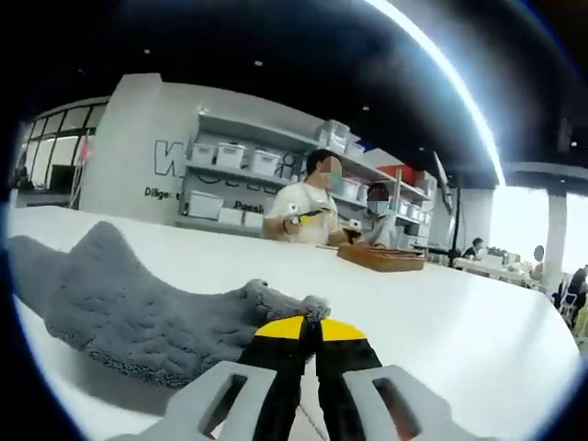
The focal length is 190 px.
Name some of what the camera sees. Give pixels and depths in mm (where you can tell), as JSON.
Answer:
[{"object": "towel", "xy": [138, 307]}, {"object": "wooden tray", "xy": [382, 257], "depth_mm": 625}]

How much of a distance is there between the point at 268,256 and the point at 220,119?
1847 millimetres

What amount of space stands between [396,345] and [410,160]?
181.64 inches

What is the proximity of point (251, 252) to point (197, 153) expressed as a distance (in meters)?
1.752

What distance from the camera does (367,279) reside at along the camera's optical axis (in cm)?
49.0

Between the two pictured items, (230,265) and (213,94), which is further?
(213,94)

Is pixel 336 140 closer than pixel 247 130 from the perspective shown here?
No

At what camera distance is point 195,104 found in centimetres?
197.1

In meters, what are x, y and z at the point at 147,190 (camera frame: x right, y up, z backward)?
(-2.017, 0.495, -1.871)

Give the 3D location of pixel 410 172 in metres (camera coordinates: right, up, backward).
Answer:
(2.552, 1.366, -4.046)

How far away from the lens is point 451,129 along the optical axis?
221.4cm

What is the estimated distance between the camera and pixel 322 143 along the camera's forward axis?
217.3 cm

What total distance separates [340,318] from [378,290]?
19.2 centimetres

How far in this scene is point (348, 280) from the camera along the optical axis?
17.98 inches

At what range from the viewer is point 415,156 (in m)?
3.534

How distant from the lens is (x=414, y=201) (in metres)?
3.879

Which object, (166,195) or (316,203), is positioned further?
(166,195)

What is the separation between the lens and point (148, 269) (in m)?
0.253
